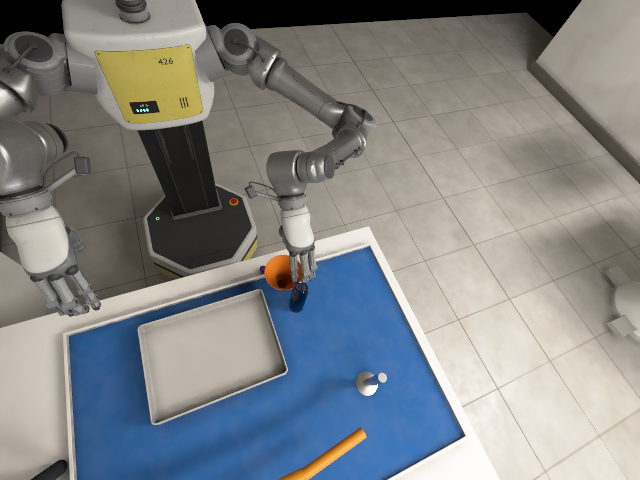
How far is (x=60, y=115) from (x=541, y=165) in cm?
363.7

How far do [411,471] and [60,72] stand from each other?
1234 millimetres

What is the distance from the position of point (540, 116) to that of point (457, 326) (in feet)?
7.781

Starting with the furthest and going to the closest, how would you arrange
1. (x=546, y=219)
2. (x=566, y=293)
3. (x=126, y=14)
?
(x=546, y=219) → (x=566, y=293) → (x=126, y=14)

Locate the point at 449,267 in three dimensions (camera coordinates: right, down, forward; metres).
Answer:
(0.831, 0.176, 2.099)

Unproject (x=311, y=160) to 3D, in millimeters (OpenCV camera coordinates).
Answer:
(-17, -160, 657)

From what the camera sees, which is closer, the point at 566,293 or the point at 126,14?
the point at 126,14

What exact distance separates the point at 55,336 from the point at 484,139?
303.5 cm

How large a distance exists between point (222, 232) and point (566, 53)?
11.791 feet

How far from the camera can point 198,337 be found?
0.799m

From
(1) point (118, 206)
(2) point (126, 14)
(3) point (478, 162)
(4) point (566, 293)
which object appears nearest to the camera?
(2) point (126, 14)

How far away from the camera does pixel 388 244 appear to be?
83.17 inches

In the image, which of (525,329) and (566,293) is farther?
(566,293)

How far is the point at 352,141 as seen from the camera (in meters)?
0.802

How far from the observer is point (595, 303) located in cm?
213.6

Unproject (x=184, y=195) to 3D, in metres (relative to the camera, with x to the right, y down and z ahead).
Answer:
(-0.648, -0.213, 1.564)

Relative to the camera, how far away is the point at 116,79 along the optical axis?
32.36 inches

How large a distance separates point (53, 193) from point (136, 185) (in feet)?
1.463

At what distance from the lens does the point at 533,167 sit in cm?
269.1

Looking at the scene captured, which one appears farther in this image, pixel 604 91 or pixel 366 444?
pixel 604 91

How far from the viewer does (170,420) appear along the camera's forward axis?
73.0 centimetres

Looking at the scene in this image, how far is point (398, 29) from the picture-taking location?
3.419m

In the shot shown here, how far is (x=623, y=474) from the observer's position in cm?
165.9
